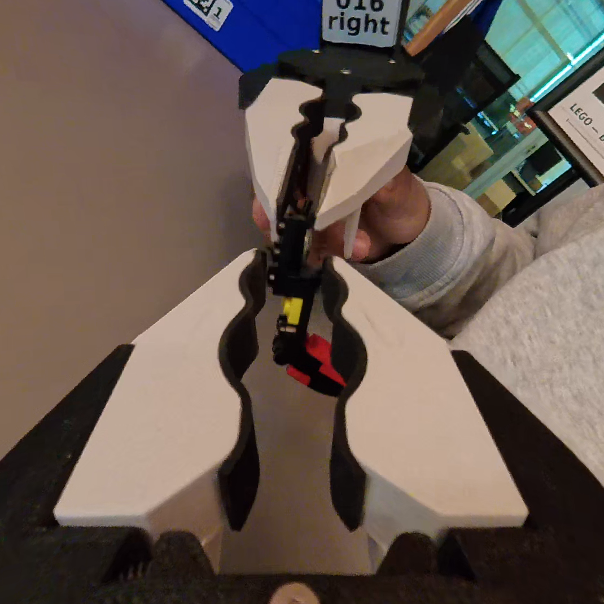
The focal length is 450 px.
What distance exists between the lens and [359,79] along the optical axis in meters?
0.21

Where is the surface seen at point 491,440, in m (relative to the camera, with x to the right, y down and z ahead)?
(0.031, 0.023, 0.075)

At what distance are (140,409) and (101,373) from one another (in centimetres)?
1.4

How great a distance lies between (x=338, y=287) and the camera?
0.12m

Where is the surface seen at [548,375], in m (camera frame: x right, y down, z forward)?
(0.132, 0.039, 0.242)

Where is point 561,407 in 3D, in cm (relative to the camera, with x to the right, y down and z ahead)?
(13.2, 5.3, 23.0)

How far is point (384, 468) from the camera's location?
0.230 ft

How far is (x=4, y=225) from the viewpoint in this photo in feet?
0.56

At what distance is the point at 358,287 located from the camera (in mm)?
116

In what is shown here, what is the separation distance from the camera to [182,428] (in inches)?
3.02

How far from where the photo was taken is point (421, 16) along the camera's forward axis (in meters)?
4.73

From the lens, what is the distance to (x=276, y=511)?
0.18 meters

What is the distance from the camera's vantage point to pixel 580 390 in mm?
233
